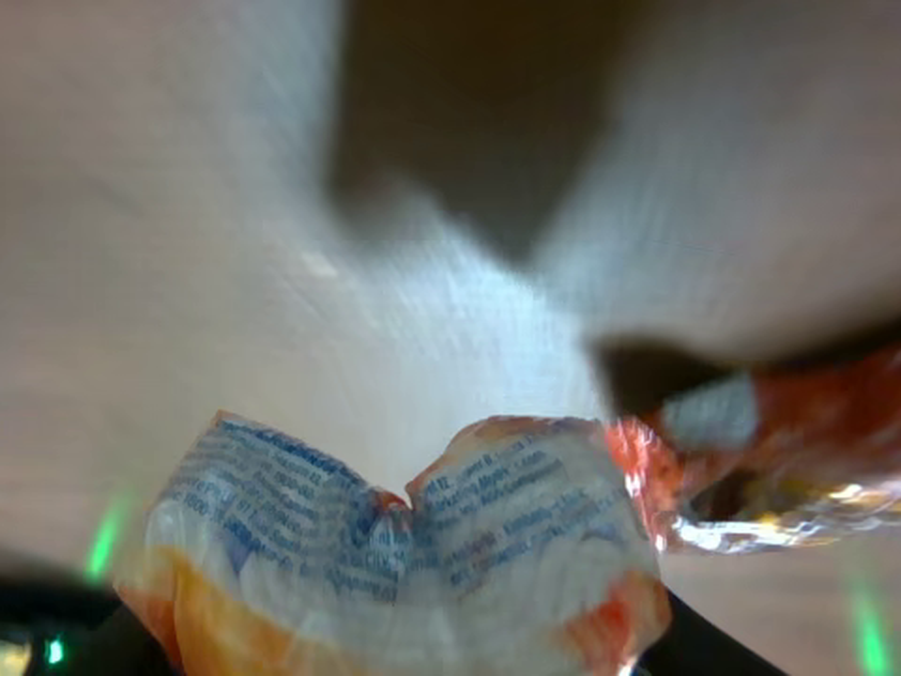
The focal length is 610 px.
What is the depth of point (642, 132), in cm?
8.2
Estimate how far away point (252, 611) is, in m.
0.06
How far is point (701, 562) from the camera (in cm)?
20.0
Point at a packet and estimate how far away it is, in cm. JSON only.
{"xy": [301, 575], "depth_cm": 6.4}
